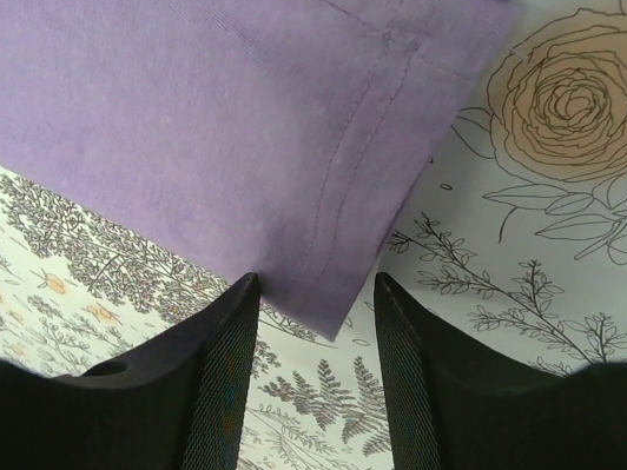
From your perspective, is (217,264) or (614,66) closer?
(614,66)

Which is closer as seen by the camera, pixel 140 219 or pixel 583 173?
pixel 583 173

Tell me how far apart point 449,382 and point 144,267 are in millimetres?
163

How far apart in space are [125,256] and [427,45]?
6.11 inches

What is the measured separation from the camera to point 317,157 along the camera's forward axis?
12.4 centimetres

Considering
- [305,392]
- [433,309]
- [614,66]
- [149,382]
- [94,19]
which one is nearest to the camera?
[149,382]

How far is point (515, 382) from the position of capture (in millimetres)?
66

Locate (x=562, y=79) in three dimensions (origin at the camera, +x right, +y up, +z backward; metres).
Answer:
(0.053, 0.033, -0.096)

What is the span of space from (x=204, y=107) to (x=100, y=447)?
9.7cm

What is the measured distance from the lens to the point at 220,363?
0.298ft

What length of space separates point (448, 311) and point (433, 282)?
1.3cm

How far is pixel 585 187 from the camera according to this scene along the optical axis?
0.109 meters

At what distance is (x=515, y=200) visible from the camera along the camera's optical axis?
0.386ft

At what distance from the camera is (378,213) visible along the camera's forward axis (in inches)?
5.04

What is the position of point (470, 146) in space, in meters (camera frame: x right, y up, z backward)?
(0.039, 0.022, -0.113)

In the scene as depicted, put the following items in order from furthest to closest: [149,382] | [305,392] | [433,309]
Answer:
[305,392]
[433,309]
[149,382]

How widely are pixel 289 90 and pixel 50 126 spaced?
0.088m

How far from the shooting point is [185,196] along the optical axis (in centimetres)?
14.9

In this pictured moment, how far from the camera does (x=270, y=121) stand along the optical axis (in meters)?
0.123

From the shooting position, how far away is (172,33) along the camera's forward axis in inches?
4.60

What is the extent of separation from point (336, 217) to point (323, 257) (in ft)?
0.051

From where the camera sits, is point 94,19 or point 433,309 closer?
point 94,19

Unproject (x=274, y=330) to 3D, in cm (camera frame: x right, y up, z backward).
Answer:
(-1.6, -4.0, -19.5)
